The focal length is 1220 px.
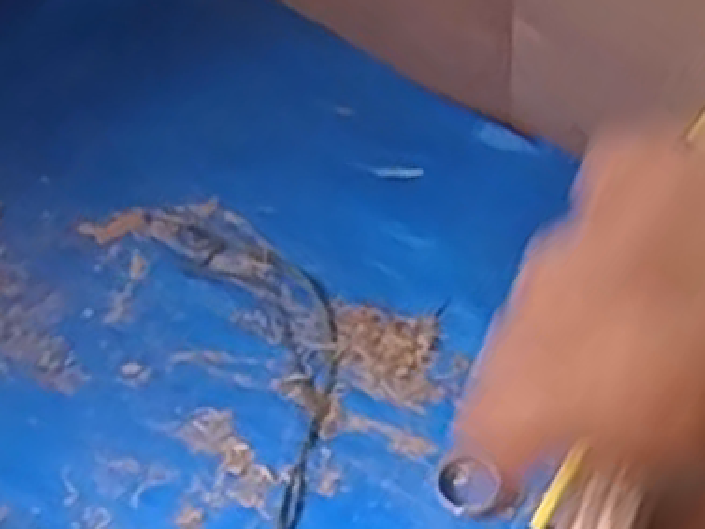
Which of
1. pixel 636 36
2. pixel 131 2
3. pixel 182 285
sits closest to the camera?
pixel 636 36

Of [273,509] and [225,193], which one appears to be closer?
[273,509]

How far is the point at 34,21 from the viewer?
180.8 cm

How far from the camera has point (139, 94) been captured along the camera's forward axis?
1.772 m

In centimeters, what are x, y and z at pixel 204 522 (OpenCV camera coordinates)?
(-18.1, 31.9, 149.8)

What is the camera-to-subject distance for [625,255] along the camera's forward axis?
0.268 metres

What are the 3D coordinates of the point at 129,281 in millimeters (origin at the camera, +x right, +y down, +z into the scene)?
(-297, 24, 1660)

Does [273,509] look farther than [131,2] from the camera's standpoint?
No

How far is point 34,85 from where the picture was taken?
176.7cm

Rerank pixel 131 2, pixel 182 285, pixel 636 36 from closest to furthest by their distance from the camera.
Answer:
pixel 636 36
pixel 182 285
pixel 131 2

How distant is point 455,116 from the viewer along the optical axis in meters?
1.735

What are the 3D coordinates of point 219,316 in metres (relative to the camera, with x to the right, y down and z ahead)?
(-0.174, 0.070, 1.625)

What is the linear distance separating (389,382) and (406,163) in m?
0.330

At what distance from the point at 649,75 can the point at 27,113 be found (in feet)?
2.812

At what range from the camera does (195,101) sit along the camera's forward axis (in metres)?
1.792

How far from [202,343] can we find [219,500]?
0.715 feet

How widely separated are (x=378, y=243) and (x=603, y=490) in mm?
1380

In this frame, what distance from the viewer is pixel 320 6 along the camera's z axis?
179.7cm

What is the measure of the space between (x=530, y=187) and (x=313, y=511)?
52.6 centimetres

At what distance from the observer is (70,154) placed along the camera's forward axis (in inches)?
68.27

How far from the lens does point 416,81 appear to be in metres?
1.770

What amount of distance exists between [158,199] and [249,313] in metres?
0.223

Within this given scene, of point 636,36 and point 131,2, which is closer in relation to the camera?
point 636,36
